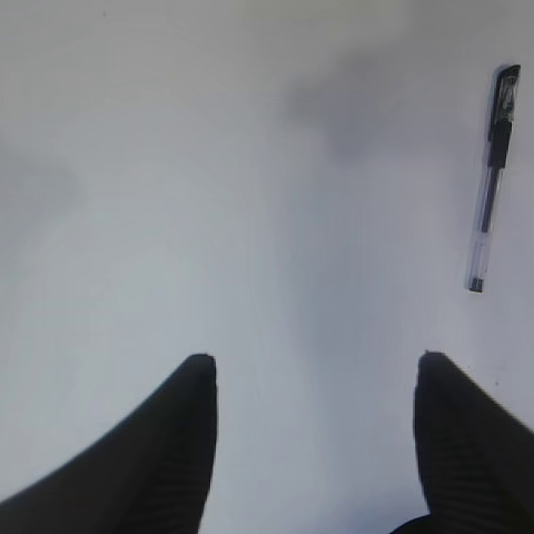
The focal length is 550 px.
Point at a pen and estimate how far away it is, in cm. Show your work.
Location: (508, 78)
Edge pixels: (477, 291), (509, 67)
Size in pixels = sqrt((509 - 477)^2 + (291 - 67)^2) = 226 px
Actual size ≈ 14.9 cm
Depth = focal length * actual size / size in pixels = 550 * 14.9 / 226 = 36.3 cm
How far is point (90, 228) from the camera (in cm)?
32.8
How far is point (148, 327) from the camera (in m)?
0.333
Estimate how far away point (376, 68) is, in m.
0.355
